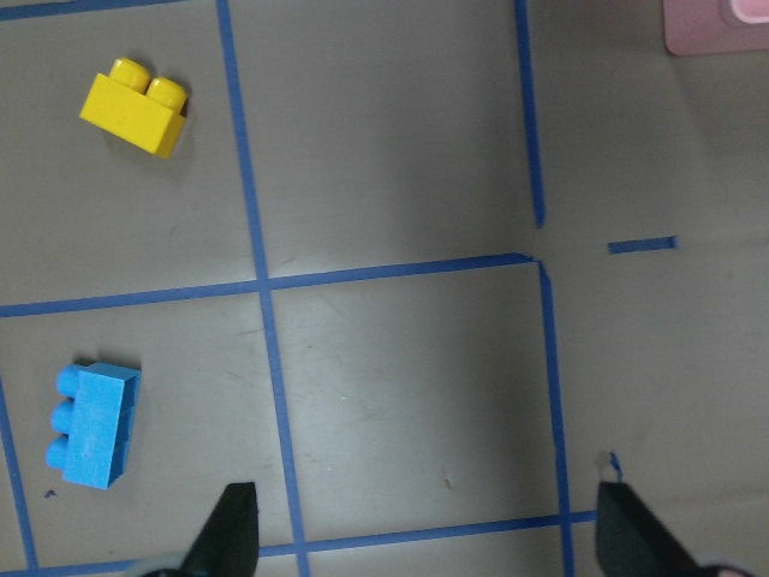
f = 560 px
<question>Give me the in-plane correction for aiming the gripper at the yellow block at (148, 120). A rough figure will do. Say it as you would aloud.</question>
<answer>left by eight inches and up by six inches</answer>
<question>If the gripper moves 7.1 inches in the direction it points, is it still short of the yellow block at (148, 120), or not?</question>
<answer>yep</answer>
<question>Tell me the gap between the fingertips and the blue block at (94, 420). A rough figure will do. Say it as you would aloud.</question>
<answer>fifteen inches</answer>
